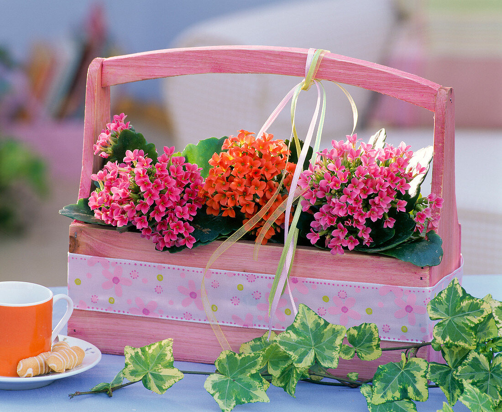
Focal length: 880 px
the pink kalanchoe flower at (358, 192) aperture needed: 102 millimeters
breadth of the pink wooden basket: 297 millimeters
sensor-to-wooden basket handle at (280, 66) distance: 750 millimeters
